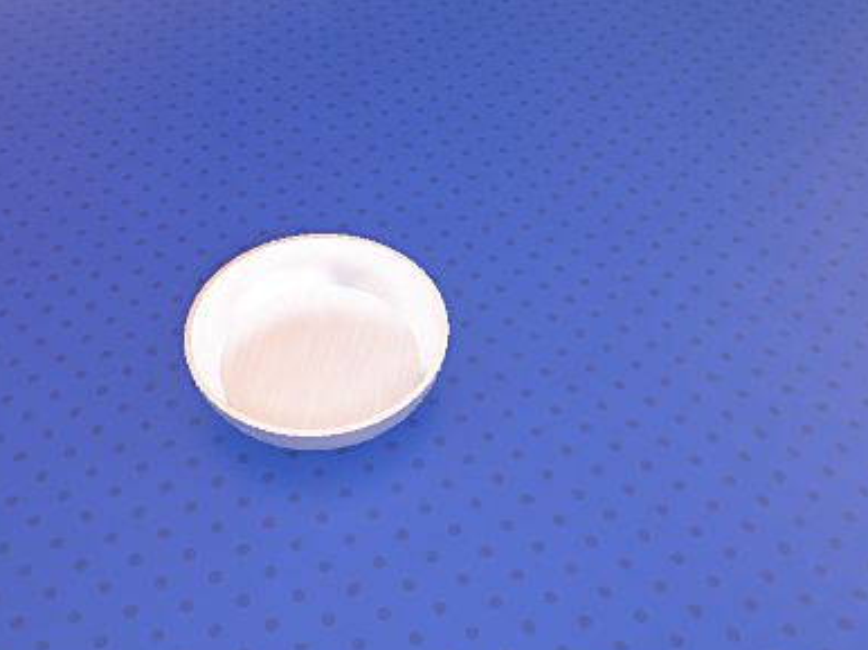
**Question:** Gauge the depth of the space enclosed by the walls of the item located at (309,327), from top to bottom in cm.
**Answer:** 1.4cm

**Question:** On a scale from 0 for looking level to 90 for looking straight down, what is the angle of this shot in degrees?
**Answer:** 50°

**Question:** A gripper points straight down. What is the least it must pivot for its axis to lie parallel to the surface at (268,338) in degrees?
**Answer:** 90°

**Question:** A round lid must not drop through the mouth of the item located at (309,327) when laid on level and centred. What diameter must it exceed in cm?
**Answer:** 6.6cm

